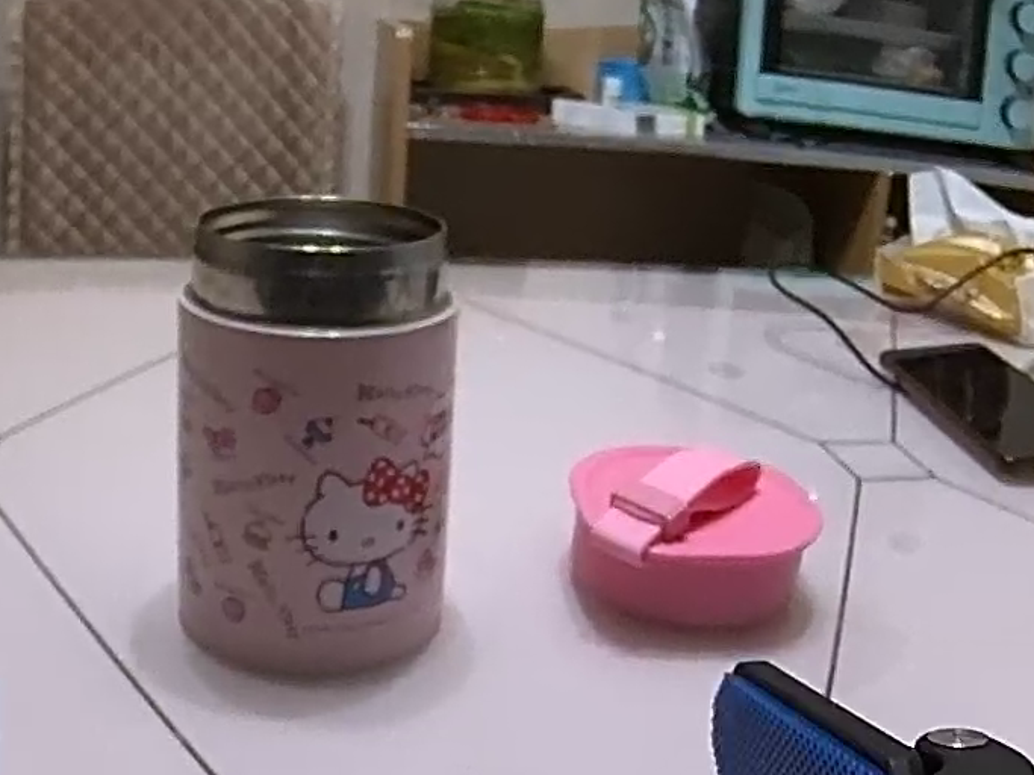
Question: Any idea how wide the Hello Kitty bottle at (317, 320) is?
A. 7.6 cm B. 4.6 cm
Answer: A

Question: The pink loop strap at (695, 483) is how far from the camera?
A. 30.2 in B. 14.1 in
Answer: B

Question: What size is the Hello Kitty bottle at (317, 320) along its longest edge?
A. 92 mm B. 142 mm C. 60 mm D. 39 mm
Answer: B

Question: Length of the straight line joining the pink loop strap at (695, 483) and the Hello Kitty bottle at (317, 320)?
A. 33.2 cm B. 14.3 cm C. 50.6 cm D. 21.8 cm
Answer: B

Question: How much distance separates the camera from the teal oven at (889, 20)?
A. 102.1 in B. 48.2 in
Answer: B

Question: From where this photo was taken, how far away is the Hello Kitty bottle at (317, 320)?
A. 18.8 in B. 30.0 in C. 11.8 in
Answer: C

